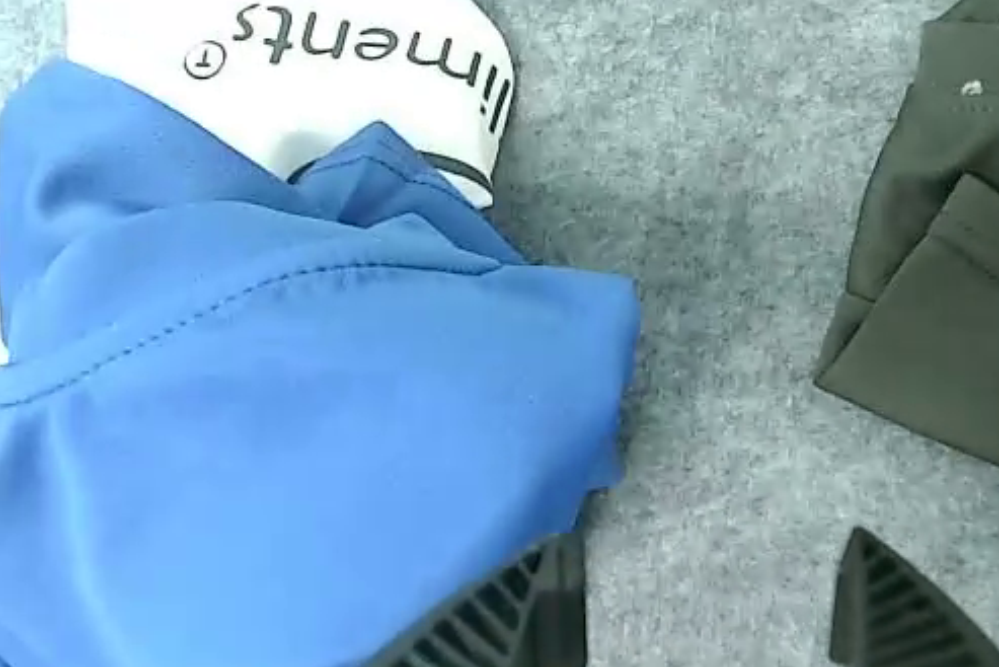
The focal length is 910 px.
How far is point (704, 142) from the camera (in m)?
0.258
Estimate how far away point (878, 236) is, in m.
0.231
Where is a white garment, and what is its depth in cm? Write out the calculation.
Location: (290, 33)
Opposite edges: (68, 8), (512, 76)
Apparent span = sqrt((512 - 68)**2 + (76 - 8)**2) = 449 px
Physical span ~ 12.9 cm
Depth = focal length * physical span / apparent span = 910 * 12.9 / 449 = 26.1 cm
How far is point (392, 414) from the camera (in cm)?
15.6
